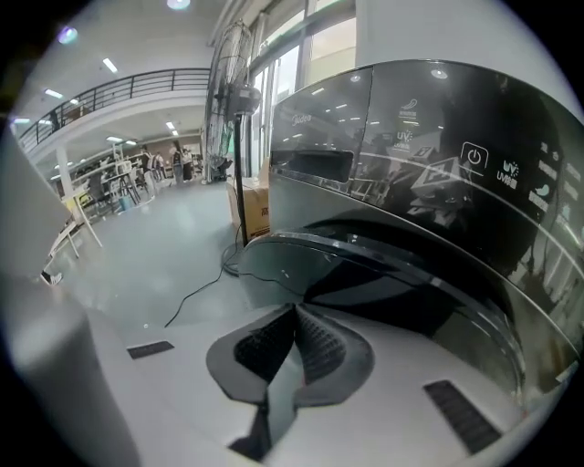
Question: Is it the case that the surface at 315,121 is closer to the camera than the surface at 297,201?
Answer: Yes

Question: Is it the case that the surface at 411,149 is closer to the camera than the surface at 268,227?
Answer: Yes

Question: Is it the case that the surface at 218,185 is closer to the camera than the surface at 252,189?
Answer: No

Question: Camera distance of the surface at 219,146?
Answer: About 251.1 cm

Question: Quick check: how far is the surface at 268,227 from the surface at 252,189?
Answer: About 42.1 cm

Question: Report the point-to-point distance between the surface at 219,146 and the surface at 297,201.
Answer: About 342.7 cm

